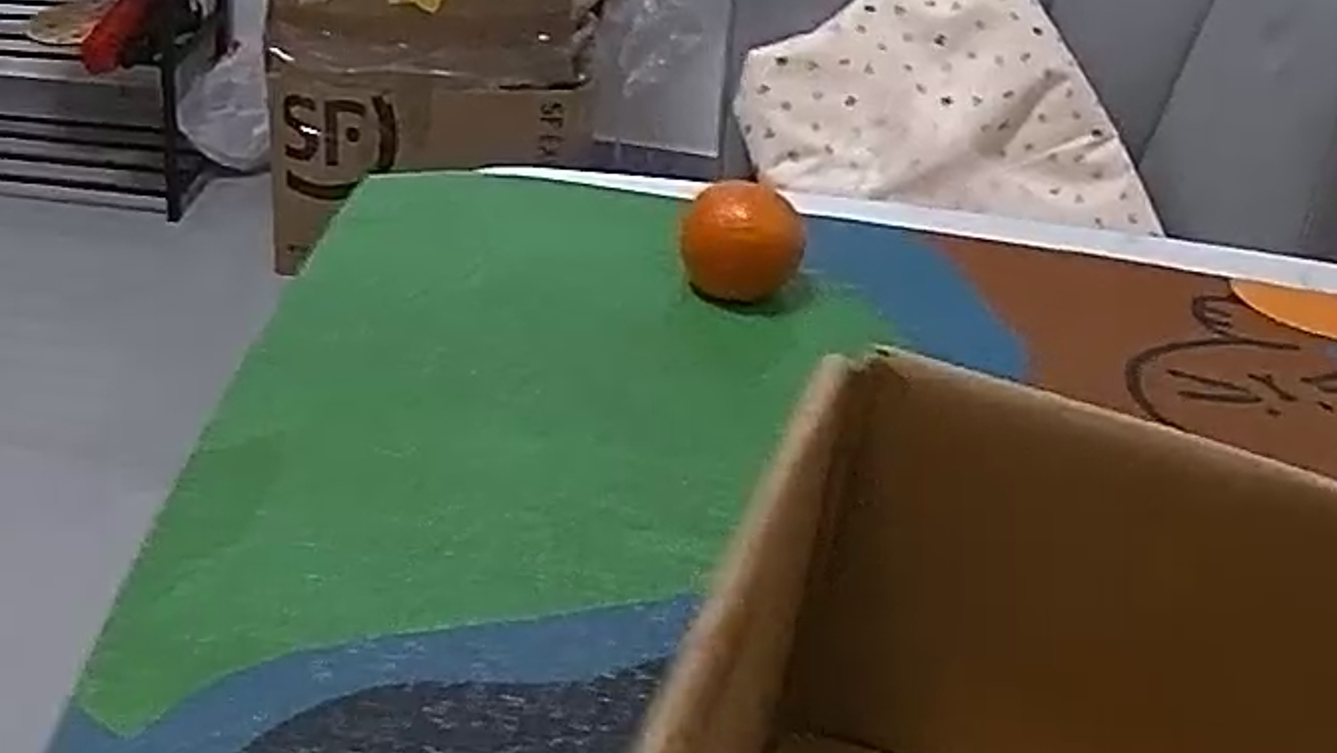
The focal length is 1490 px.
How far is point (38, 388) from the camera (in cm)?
153.5
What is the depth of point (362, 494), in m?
0.382
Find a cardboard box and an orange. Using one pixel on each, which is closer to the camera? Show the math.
Cardboard box: pixel (972, 576), depth ≈ 30.2 cm
Orange: pixel (739, 232), depth ≈ 48.9 cm
Compare the depths: 30.2 < 48.9
Answer: cardboard box
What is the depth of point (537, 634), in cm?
35.3
